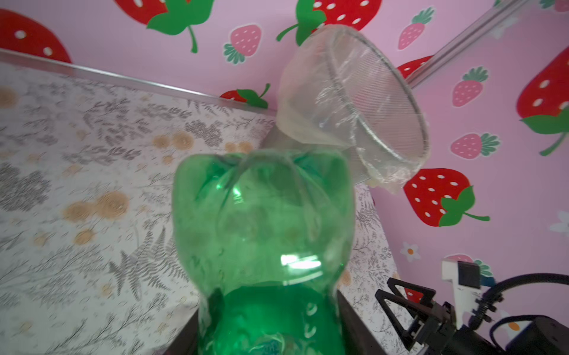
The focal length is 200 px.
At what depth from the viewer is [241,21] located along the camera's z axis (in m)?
0.387

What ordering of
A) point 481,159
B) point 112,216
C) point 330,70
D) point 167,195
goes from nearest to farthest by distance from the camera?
point 330,70 → point 112,216 → point 167,195 → point 481,159

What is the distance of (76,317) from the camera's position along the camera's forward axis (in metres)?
0.267

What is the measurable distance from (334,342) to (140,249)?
360 millimetres

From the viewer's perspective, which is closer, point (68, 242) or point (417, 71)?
point (68, 242)

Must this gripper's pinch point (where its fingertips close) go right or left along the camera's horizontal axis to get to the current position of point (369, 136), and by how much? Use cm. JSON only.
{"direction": "right", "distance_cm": 12.7}

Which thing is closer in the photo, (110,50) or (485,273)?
(110,50)

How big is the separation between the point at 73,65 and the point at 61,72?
0.088 feet

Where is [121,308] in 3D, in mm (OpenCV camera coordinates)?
(-229, 171, 291)

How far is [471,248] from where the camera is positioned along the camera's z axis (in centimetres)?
54.5

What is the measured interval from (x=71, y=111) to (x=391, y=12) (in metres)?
0.669

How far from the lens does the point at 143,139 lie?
1.270 ft

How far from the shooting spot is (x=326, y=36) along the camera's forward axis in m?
0.298

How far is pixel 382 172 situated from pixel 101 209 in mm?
449

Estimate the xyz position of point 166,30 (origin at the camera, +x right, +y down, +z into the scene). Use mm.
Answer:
(-207, -269, 370)

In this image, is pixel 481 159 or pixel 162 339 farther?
pixel 481 159

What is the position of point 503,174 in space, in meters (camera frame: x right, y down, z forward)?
(0.557, -0.024, 0.489)

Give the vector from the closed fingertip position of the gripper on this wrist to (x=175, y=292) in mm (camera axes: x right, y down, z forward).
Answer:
(-168, 117, 234)

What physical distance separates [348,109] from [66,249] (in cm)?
43.8

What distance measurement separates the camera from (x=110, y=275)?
298 millimetres

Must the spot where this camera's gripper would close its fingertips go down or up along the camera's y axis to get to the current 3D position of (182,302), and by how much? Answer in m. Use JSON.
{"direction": "down", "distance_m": 0.133}

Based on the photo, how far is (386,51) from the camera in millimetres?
543

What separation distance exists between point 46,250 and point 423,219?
33.73 inches

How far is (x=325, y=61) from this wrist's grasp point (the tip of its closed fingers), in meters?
0.286

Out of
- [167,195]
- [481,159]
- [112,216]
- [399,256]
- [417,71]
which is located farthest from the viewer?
[399,256]

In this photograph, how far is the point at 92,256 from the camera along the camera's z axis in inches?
11.64

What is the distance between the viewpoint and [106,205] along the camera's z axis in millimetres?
324
